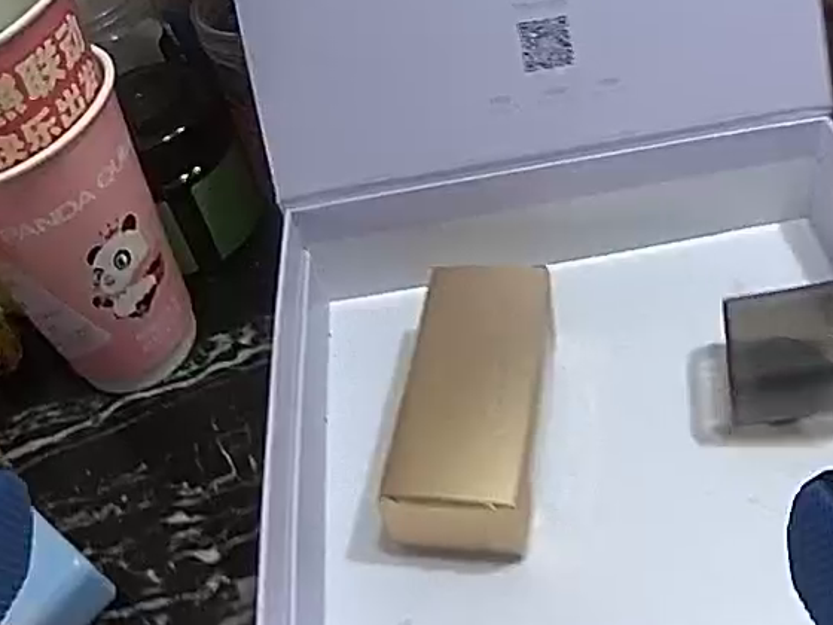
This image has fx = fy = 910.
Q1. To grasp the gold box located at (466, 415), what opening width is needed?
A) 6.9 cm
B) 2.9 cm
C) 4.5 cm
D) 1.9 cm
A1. C)

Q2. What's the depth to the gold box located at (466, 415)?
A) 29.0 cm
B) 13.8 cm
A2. A)

